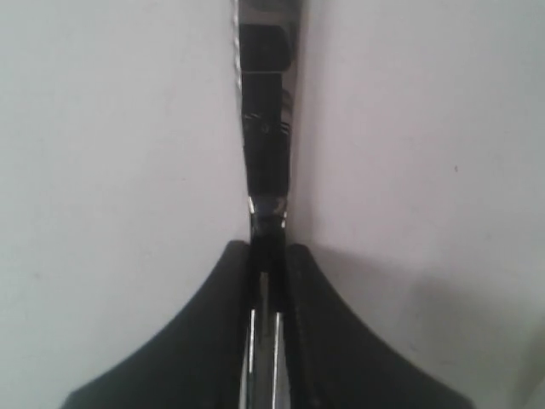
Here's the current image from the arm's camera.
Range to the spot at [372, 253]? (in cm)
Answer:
12.6 cm.
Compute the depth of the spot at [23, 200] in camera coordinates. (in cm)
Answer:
11.4 cm.
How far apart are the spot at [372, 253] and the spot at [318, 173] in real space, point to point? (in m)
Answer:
0.030 m.
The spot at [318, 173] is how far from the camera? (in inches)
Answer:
4.7 in.
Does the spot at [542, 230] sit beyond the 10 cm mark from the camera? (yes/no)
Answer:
Yes.
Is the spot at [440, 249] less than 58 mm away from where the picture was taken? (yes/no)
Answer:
No.
